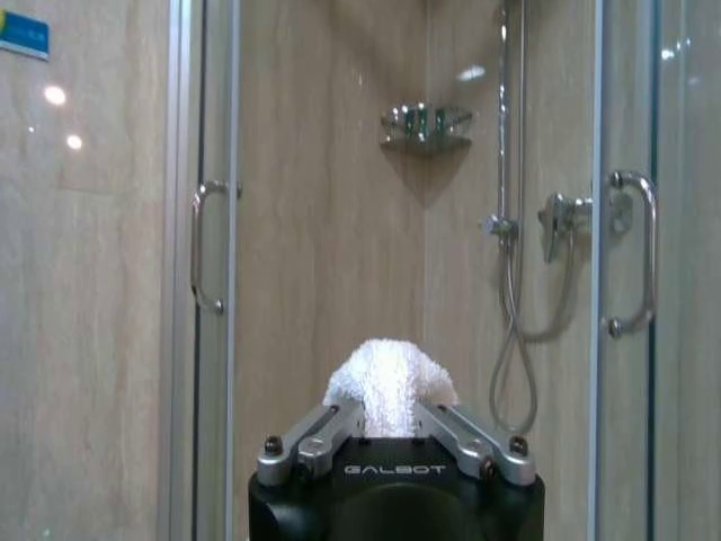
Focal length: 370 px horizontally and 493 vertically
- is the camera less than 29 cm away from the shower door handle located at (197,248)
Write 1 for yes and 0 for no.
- 0
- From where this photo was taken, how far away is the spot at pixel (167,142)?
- 89.5 cm
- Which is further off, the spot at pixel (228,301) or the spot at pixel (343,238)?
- the spot at pixel (343,238)
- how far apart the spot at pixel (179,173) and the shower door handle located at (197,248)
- 41.6 cm
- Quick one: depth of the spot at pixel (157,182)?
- 89.3 cm
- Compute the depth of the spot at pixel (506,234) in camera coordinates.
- 104.0 cm
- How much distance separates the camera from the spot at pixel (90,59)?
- 82.8 cm
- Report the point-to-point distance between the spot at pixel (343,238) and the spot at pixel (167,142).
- 52.4 cm
